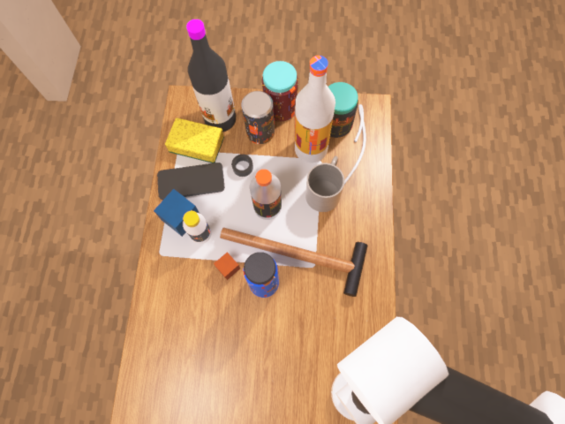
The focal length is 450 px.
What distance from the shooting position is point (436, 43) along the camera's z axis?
2242mm

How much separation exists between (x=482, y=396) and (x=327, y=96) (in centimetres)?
56.1

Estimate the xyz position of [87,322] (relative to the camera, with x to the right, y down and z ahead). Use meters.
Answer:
(-0.781, 0.445, 1.807)

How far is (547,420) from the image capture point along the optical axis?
0.472 m

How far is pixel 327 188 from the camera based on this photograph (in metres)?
0.998

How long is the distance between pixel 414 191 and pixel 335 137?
104.8 centimetres

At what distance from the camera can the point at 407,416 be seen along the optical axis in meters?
1.673

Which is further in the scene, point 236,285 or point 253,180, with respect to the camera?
point 236,285

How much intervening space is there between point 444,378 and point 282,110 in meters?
0.724

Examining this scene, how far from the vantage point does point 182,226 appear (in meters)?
0.936

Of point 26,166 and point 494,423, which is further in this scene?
point 26,166

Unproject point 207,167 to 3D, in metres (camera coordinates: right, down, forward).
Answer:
(-0.168, -0.101, 1.015)

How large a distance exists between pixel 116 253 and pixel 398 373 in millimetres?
1710

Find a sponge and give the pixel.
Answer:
(194, 140)

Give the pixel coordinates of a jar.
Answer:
[261, 274]

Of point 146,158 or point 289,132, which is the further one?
point 146,158

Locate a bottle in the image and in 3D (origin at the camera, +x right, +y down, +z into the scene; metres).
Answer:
(197, 227), at (-0.168, 0.030, 0.886)

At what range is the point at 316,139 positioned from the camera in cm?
92.1

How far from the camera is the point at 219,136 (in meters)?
1.009

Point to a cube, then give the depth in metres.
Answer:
(227,266), 0.909 metres

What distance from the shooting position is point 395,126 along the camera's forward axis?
208.7 cm
